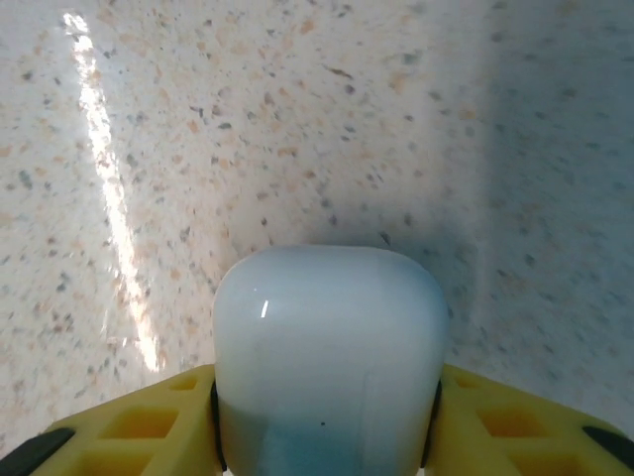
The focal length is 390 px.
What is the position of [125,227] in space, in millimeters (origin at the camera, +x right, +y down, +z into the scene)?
(-50, -4, 99)

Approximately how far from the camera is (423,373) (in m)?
0.066

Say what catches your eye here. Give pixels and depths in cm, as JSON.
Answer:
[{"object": "white charging case", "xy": [327, 337], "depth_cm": 6.4}]

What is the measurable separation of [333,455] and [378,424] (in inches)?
0.42

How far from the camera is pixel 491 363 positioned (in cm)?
11.7

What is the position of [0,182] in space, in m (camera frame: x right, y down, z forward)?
(-0.078, -0.015, 0.095)

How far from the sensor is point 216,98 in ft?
0.301

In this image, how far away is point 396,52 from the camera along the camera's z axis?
91 millimetres

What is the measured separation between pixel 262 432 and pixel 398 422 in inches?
0.98

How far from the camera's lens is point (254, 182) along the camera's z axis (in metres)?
0.098

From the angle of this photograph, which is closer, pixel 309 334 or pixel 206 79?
pixel 309 334

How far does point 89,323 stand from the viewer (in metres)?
0.106

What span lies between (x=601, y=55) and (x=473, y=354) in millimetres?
85

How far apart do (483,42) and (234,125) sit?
0.063 meters

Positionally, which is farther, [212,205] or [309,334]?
[212,205]

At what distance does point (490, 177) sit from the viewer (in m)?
0.100

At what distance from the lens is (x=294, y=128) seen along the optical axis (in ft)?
0.310

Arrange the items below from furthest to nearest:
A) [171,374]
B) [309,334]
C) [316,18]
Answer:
[171,374] > [316,18] > [309,334]
